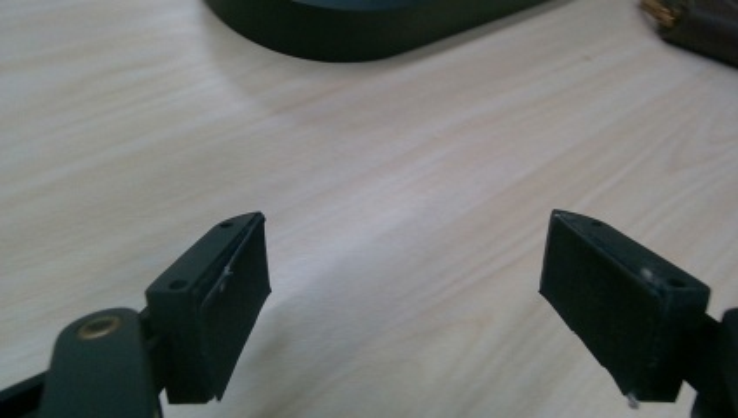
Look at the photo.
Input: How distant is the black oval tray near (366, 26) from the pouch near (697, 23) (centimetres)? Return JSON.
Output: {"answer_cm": 21}
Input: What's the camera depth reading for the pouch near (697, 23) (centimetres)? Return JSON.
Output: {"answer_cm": 23}
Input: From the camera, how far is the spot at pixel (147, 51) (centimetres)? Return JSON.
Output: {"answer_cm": 17}
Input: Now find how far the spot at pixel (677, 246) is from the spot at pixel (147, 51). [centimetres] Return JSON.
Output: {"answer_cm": 26}
